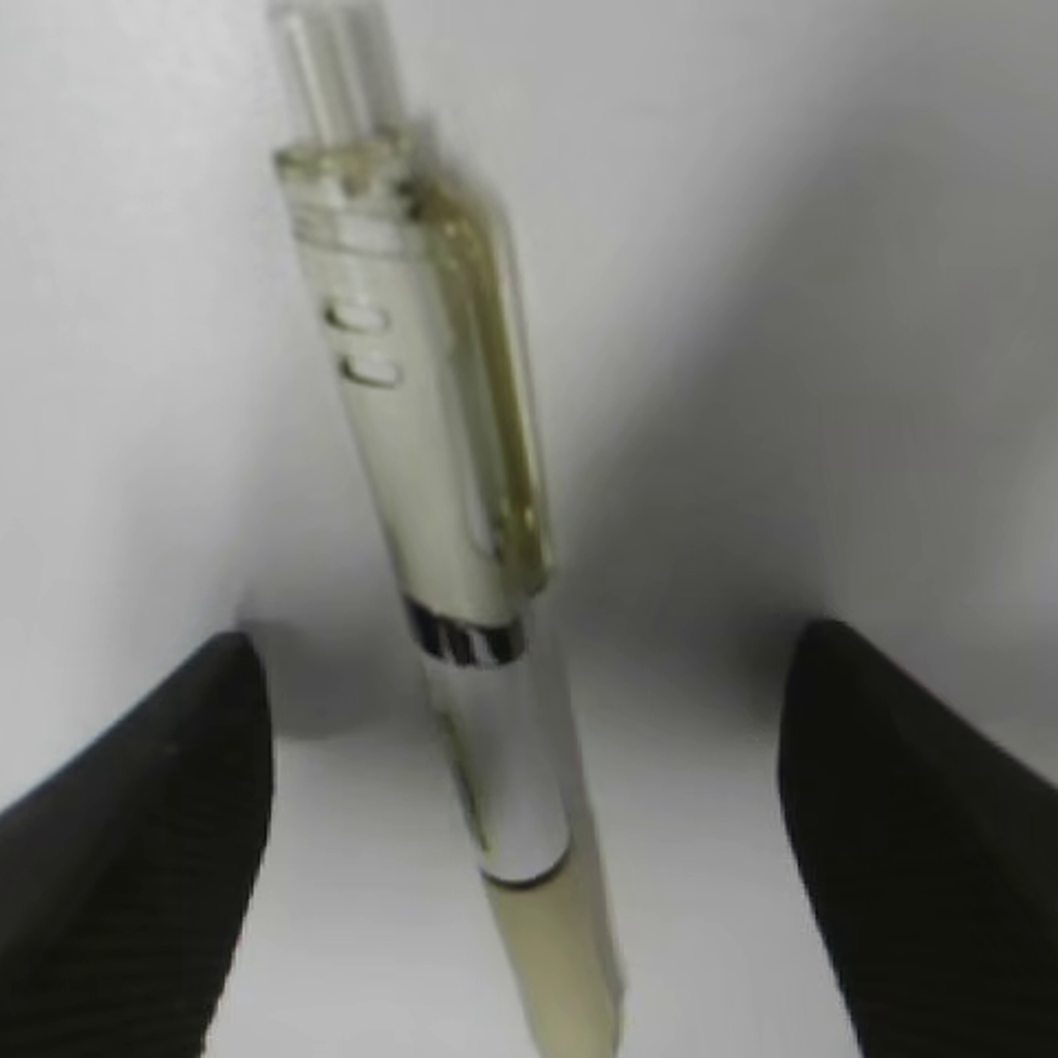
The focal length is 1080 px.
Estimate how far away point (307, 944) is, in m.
0.14
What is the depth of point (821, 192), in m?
0.09
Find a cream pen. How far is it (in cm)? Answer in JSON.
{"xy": [459, 552], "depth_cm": 10.2}
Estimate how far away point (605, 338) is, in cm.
9.9
